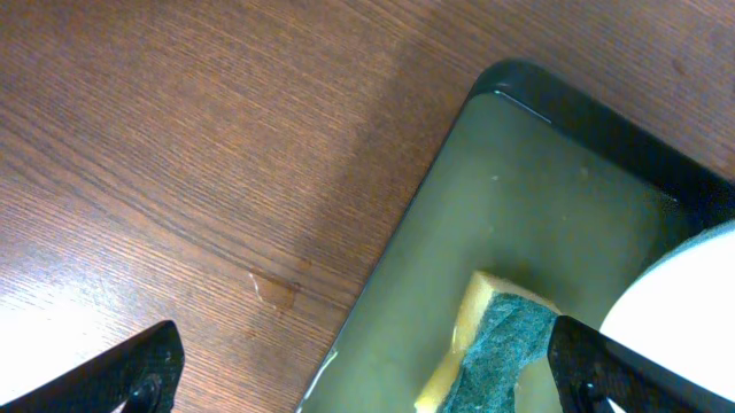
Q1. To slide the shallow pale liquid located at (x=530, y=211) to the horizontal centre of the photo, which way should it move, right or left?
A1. left

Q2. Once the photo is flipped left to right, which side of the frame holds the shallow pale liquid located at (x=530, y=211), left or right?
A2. left

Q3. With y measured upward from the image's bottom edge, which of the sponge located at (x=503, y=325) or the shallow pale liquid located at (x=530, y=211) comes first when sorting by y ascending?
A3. the sponge

